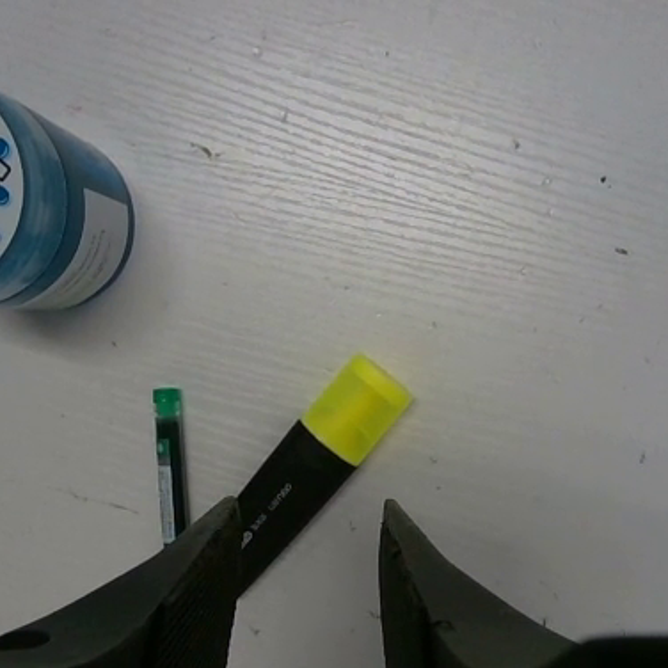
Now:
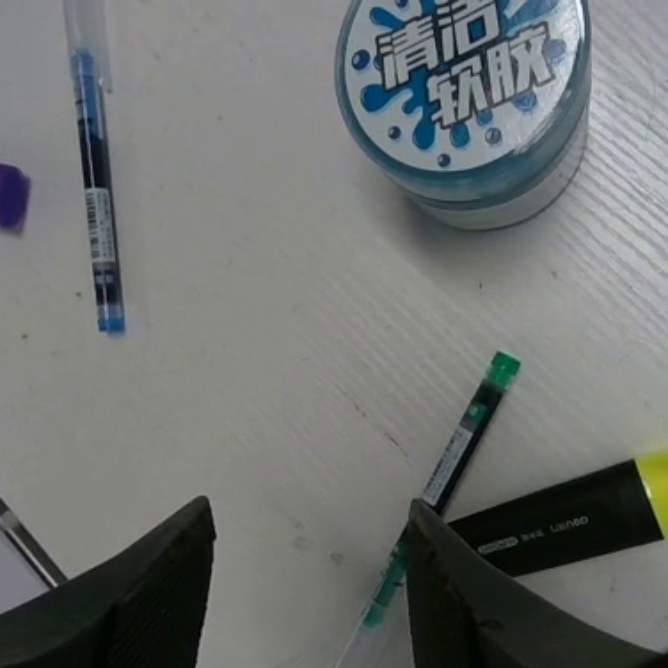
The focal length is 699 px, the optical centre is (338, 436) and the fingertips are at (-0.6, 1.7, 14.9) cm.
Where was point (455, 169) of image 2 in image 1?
out of view
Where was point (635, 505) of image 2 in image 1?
[315, 454]
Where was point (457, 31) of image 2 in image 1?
out of view
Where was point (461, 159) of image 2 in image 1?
out of view
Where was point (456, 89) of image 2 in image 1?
out of view
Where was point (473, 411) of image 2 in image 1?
[160, 448]
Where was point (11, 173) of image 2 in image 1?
out of view
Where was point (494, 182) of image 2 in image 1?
[20, 268]
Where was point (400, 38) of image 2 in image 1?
out of view
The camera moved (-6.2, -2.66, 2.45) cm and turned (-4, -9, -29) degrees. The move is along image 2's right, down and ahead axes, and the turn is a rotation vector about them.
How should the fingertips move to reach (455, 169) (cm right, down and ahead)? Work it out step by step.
Match in image 1: out of view, so can't triangulate
Depth ≈ 17.4 cm
Right of the camera = (x - centre x) * depth / focal length = (455 - 338) * 17.4 / 699 = 2.9 cm
Down from the camera = (y - centre y) * depth / focal length = (169 - 436) * 17.4 / 699 = -6.6 cm
From the fingertips = (right, down, depth) - fingertips = (2.9, -6.6, 17.4) - (-0.6, 1.7, 14.9) = (3.5, -8.3, 2.5) cm
If I closed now, would that point be between the fingertips? no
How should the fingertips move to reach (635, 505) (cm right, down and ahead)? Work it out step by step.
Match in image 1: (315, 454)
Lens distortion: small
With the camera's turn undone = (315, 454) rotated by (4, 9, 29) degrees = (427, 421)
Parallax in x = 427 - 635 = -208 px
Pixels from centre = 427 - 338 = 89 px
Depth = (focal length * move right - pixels from centre * move ahead) / parallax = (699 * (-6.2) - 89 * 2.45) / (-208) = (-4333.8 - 218.05) / (-208) = -4551.85 / (-208) = 21.9 cm
Right of the camera = (x - centre x) * depth / focal length = (635 - 338) * 21.9 / 699 = 9.3 cm
Down from the camera = (y - centre y) * depth / focal length = (505 - 436) * 21.9 / 699 = 2.2 cm
From the fingertips = (right, down, depth) - fingertips = (9.3, 2.2, 21.9) - (-0.6, 1.7, 14.9) = (9.9, 0.5, 7.0) cm
If I closed now, would that point be between the fingertips? no
